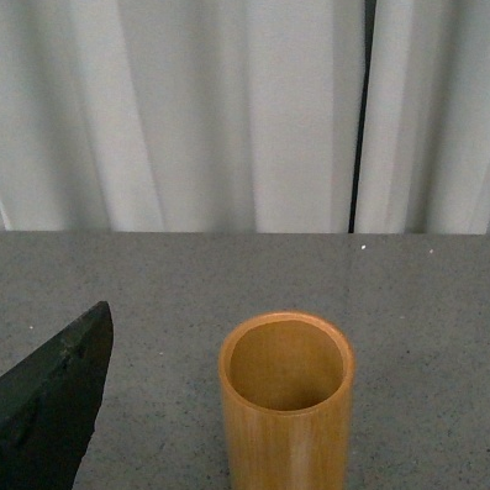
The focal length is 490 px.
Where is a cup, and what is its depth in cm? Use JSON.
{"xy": [286, 361], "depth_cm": 33.1}
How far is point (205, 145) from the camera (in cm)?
60.7
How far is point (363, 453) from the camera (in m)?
0.376
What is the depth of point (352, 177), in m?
0.624
